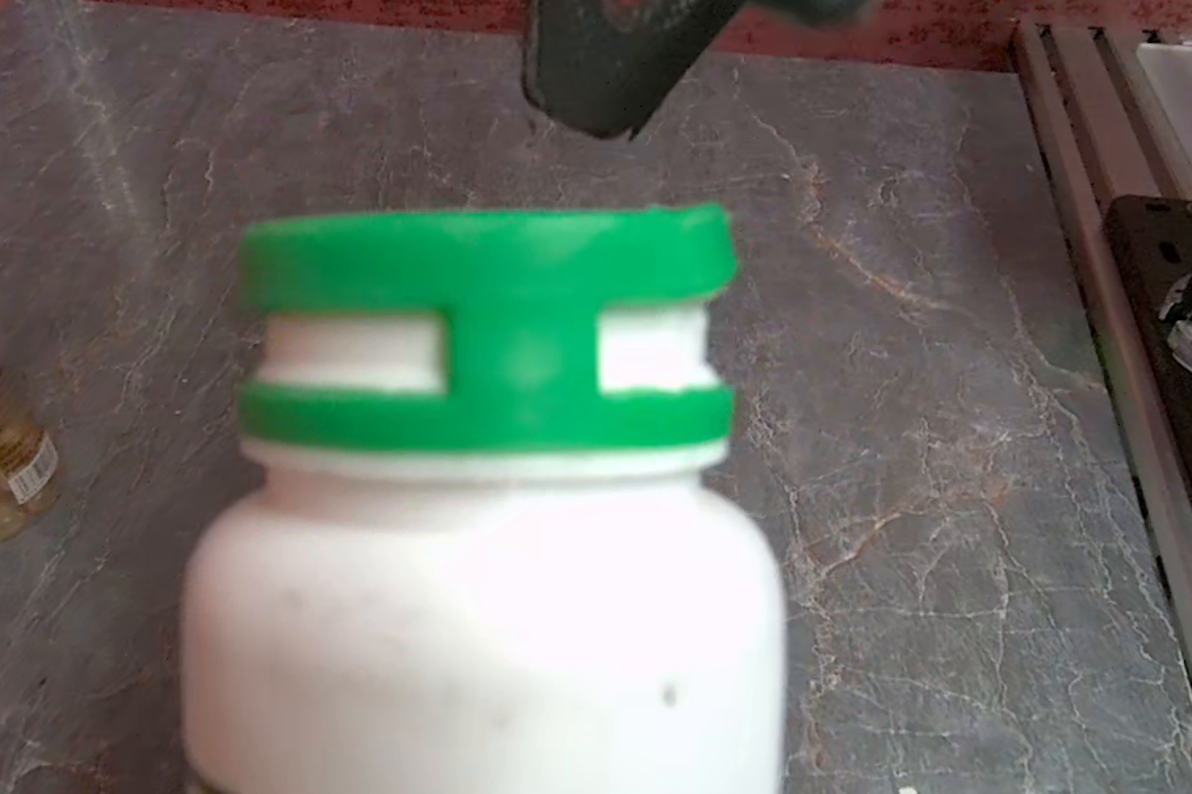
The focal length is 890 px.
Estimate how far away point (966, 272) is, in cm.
39.2
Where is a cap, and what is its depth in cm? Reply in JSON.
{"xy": [483, 259], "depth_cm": 5.6}
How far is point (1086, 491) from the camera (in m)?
0.30
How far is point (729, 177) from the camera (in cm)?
45.6
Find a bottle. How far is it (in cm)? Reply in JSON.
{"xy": [483, 696], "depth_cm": 5.4}
